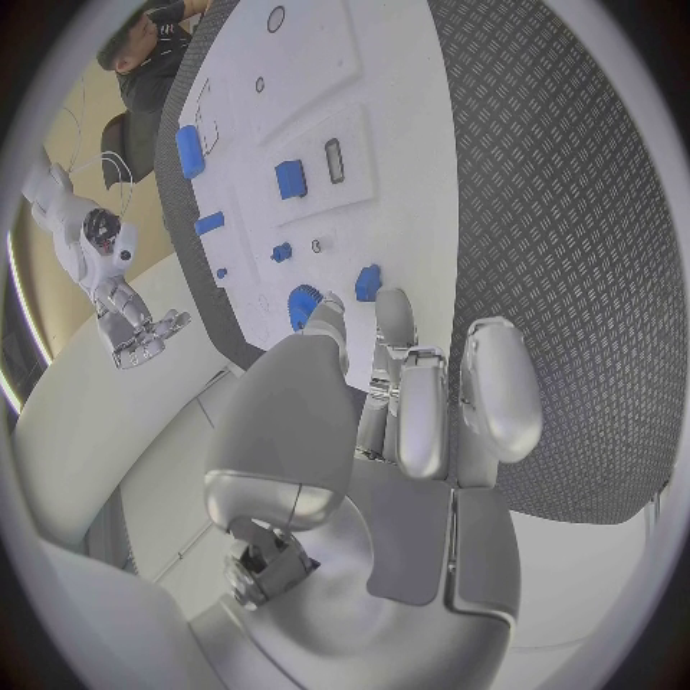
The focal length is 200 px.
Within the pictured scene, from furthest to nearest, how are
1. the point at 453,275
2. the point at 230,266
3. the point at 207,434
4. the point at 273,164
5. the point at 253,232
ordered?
the point at 207,434, the point at 230,266, the point at 253,232, the point at 273,164, the point at 453,275

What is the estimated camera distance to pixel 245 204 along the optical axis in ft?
0.601

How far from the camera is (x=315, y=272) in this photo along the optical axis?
183 millimetres

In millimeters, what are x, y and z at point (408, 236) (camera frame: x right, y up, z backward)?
(40, 59, -117)

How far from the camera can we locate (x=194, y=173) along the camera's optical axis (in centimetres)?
18.1

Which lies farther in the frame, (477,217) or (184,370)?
(184,370)

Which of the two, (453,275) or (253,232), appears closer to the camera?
(453,275)

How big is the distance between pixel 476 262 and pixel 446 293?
2.7cm

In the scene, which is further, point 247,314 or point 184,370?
point 184,370

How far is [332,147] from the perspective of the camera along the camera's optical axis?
105 mm

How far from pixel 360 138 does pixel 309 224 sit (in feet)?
0.248

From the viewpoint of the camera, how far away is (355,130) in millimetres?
93

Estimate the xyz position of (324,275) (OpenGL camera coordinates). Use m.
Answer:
(-0.022, 0.054, -0.178)

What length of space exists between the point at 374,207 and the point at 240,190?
165 mm

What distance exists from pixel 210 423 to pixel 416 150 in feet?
5.380

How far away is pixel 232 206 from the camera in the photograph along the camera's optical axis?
0.186m

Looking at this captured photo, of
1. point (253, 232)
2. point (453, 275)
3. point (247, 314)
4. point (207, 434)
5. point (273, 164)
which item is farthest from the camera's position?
point (207, 434)

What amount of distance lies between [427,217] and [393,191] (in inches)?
1.00

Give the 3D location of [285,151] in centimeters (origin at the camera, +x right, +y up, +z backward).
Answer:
(-5.1, 12.8, -12.5)

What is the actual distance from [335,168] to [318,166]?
1.6 cm

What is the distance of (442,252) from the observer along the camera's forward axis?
0.111 m

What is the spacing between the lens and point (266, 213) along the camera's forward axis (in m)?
0.171

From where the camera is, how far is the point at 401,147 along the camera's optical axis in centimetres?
8.9
